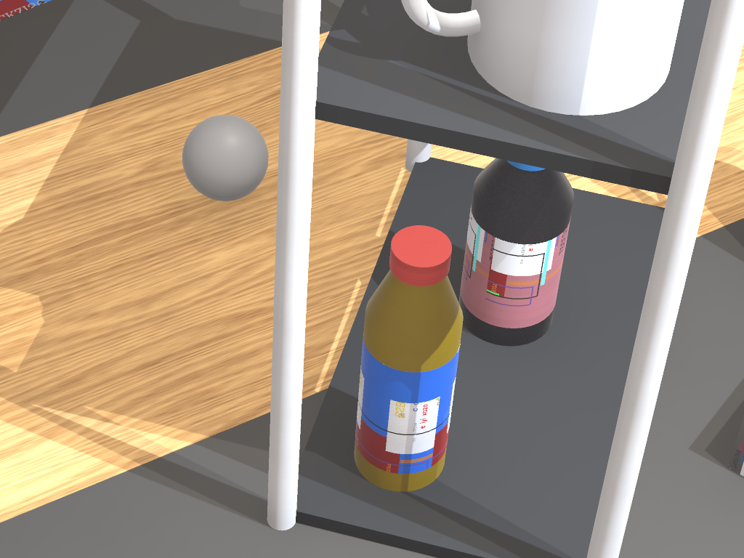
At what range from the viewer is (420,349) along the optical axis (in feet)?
3.107

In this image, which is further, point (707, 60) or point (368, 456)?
point (368, 456)

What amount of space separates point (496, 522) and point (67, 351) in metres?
0.271

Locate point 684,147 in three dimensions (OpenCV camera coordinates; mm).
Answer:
(127, -54, 774)

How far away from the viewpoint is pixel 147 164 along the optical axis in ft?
3.993

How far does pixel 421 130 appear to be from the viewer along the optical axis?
81.1 cm

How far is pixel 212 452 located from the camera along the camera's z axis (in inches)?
41.33

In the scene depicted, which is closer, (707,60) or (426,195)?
(707,60)

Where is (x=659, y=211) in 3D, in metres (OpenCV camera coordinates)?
(0.181, -0.043, 1.199)

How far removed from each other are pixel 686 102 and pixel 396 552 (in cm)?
31.1

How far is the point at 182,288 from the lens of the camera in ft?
3.738

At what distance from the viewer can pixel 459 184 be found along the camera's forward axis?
1206mm

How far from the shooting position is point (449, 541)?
100.2 cm

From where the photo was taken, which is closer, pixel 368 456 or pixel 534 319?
pixel 368 456

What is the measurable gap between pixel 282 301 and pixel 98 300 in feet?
0.864

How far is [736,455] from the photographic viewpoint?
105.2 cm

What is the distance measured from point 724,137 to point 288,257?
490mm
